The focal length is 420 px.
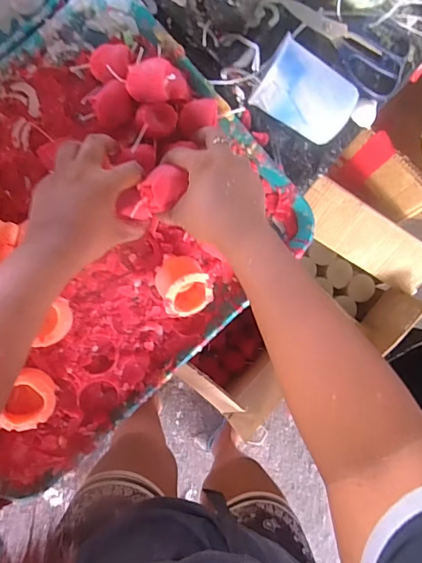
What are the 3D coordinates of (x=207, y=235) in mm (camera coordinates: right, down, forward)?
(-3, -40, 368)

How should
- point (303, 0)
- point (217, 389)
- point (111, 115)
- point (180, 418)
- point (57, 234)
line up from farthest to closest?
point (180, 418) > point (217, 389) > point (303, 0) > point (111, 115) > point (57, 234)

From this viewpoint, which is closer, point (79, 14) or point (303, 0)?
point (79, 14)

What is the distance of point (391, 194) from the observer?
75.2 centimetres

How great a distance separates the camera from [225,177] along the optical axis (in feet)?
1.215

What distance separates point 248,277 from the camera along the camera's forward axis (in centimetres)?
34.4

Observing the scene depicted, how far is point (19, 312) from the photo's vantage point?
319 millimetres

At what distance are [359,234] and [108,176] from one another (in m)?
0.524

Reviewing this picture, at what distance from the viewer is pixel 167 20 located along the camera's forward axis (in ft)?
1.508

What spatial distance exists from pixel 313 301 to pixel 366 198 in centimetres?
55.8

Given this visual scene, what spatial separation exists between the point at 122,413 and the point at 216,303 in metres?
0.155

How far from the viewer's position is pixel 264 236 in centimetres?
35.3

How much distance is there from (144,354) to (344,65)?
1.288ft

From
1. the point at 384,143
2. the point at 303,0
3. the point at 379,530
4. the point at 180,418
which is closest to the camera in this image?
the point at 379,530

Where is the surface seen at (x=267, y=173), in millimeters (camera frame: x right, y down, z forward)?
(62, -119, 468)

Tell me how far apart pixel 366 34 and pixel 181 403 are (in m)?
0.993

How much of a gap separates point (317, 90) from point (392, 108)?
0.652 meters

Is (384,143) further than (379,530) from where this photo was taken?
Yes

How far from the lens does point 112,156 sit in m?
0.419

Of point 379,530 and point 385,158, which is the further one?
point 385,158

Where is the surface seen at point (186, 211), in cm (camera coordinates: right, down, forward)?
(-2.2, -6.2, 38.1)

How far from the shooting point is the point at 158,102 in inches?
16.16

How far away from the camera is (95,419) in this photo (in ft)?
1.484
